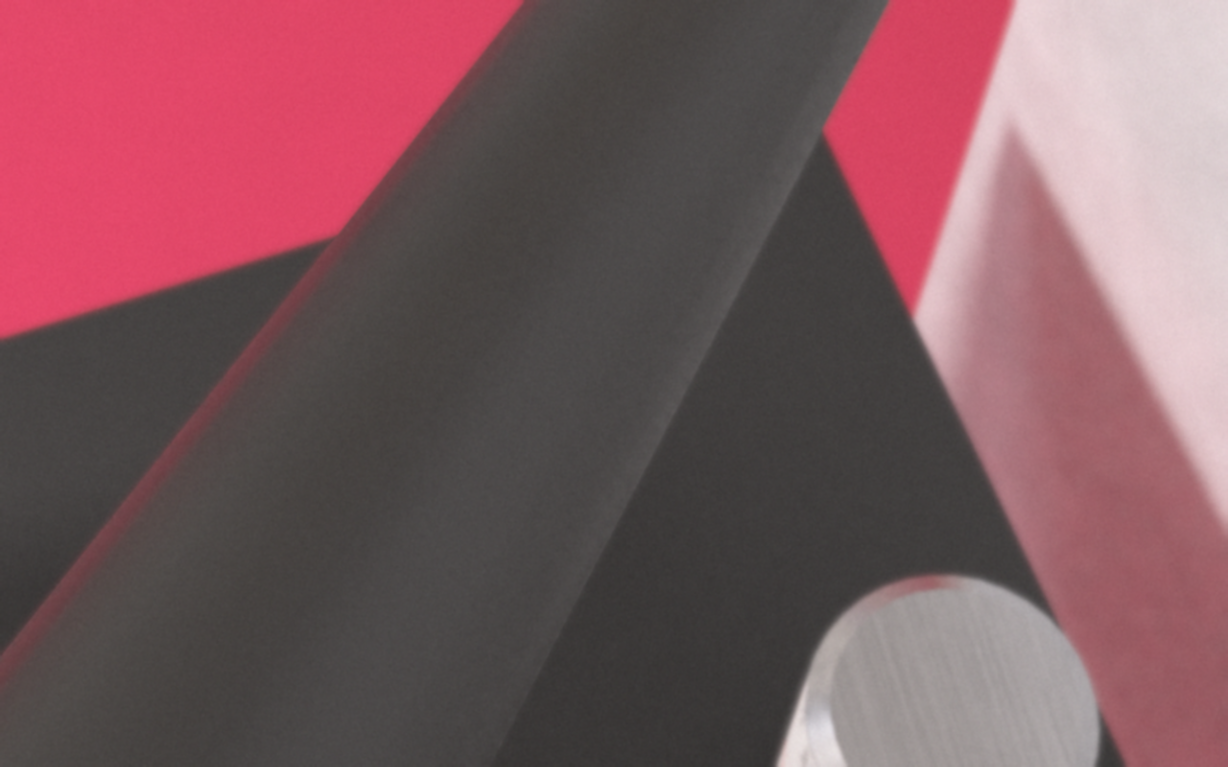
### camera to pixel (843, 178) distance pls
21.0 inches

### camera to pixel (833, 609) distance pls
18.8 inches

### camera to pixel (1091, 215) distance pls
22.1 inches

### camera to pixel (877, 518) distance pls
19.2 inches

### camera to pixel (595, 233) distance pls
8.1 inches

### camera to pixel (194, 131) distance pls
49.9 inches

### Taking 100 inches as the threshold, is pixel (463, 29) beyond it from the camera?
No

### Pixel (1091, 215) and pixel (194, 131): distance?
32.9 inches

